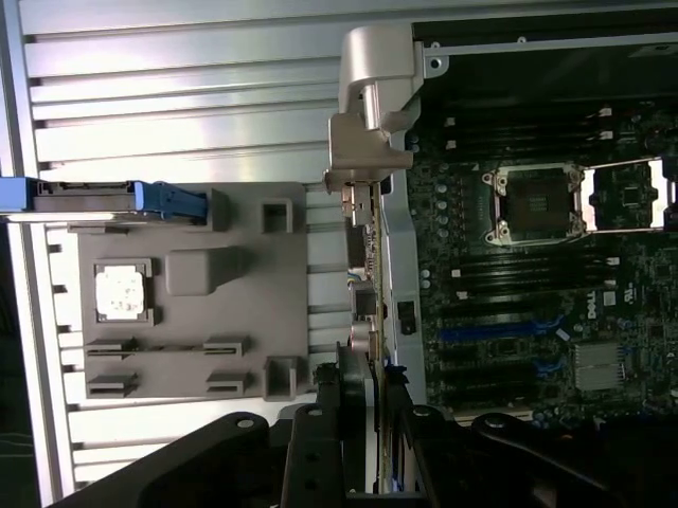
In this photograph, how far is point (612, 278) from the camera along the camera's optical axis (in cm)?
38.7

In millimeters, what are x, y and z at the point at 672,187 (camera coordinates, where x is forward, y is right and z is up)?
(337, 273, 58)

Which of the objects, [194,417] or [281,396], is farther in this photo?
[194,417]

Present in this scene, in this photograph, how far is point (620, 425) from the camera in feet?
1.309

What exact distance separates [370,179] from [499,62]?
17.6 cm

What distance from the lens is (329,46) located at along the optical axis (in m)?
0.394

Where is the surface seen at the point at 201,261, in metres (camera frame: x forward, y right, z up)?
(0.261, -0.085, -0.002)

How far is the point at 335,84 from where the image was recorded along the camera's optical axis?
39.7 cm

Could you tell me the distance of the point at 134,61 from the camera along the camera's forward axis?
39.4 centimetres

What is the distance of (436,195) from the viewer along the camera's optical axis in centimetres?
38.6

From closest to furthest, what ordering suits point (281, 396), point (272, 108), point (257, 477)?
point (257, 477) < point (281, 396) < point (272, 108)

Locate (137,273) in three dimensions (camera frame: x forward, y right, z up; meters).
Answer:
(0.384, -0.185, -0.013)

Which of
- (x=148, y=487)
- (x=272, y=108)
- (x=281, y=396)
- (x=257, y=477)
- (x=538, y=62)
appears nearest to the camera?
(x=148, y=487)

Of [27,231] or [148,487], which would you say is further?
[27,231]

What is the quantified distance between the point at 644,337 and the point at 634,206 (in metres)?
0.126

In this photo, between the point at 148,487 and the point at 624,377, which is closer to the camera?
the point at 148,487

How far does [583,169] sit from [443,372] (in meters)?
0.229

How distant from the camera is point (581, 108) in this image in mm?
383

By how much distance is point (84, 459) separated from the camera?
0.417 metres

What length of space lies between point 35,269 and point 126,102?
187 millimetres

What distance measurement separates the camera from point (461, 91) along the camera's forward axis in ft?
1.102

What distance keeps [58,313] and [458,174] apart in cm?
40.9

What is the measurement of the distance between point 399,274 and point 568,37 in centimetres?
16.8
